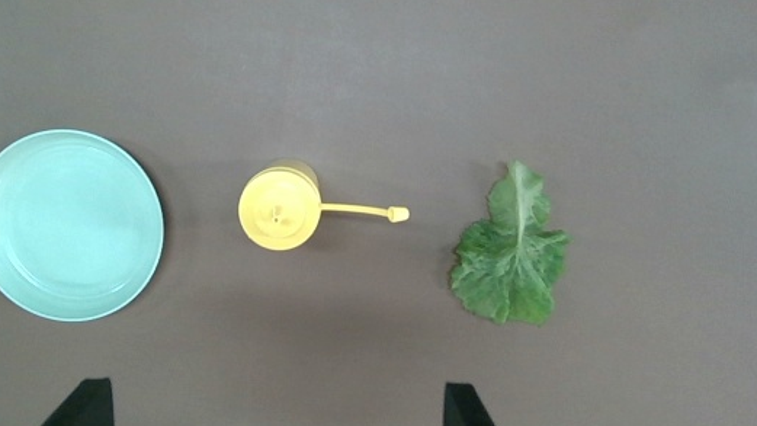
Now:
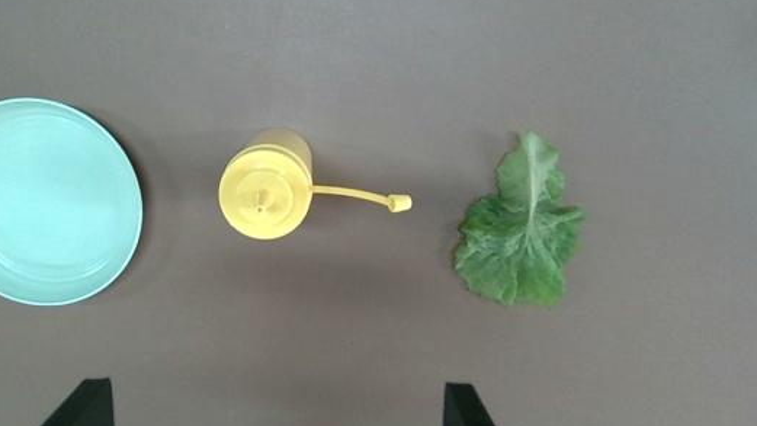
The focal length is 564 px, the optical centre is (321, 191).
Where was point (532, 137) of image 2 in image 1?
[519, 166]
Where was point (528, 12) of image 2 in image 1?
[512, 55]
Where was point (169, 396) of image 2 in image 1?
[182, 411]
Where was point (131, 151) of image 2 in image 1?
[154, 178]
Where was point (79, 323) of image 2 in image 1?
[100, 339]
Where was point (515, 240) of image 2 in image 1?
[506, 261]
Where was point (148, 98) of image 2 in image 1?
[172, 130]
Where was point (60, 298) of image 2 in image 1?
[83, 315]
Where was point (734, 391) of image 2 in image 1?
[718, 408]
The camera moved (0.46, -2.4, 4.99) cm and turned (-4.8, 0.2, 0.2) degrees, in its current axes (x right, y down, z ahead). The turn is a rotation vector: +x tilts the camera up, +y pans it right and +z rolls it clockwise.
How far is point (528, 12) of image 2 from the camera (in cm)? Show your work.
Same point in image 1: (512, 55)
Lens distortion: small
With the camera's turn undone = (512, 55) rotated by (4.8, -0.2, -0.2) degrees = (514, 3)
Parallax in x = 514 - 528 = -14 px
Pixels from centre = 514 - 321 = 193 px
Depth = (focal length * move right - pixels from centre * move ahead) / parallax = (564 * 0.46 - 193 * 4.99) / (-14) = (259.44 - 963.07) / (-14) = -703.63 / (-14) = 50.3 cm
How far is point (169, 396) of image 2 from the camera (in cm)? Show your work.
Same point in image 1: (182, 411)
Lens distortion: small
With the camera's turn undone = (182, 411) rotated by (4.8, -0.2, -0.2) degrees = (185, 359)
Parallax in y = 359 - 396 = -37 px
Pixels from centre = 359 - 191 = 168 px
Depth = (focal length * move down - pixels from centre * move ahead) / parallax = (564 * (-2.4) - 168 * 4.99) / (-37) = (-1353.6 - 838.32) / (-37) = -2191.92 / (-37) = 59.2 cm
